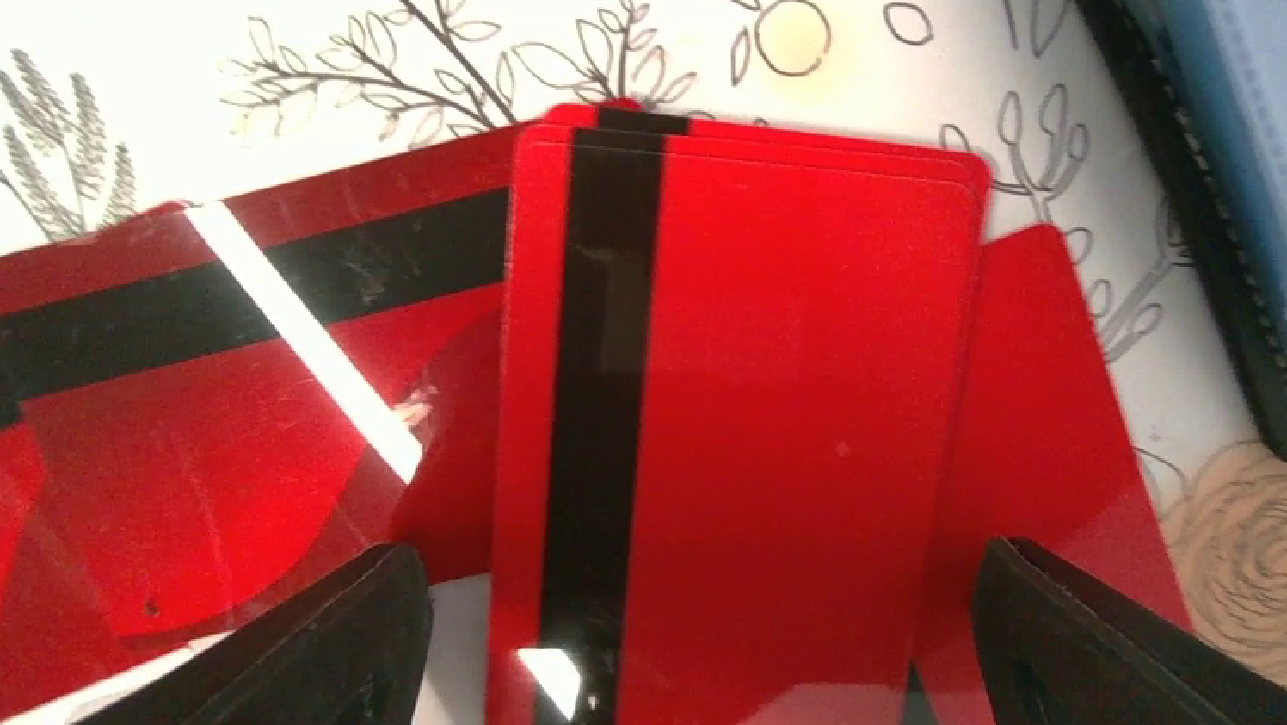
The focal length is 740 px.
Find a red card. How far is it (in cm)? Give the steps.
Position in the image: (728, 384)
Edge pixels: (499, 423), (941, 453)
Span in the image = √((941 − 499)² + (453 − 423)²) = 443 px
Actual span ≈ 5.5 cm
Depth = focal length × actual span ÷ span in the image = 740 × 5.5 ÷ 443 = 9.2 cm
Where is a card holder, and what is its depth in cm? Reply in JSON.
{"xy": [1270, 104], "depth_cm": 7.5}
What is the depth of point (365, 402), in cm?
9.4
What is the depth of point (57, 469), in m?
0.10
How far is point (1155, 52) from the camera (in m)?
0.08
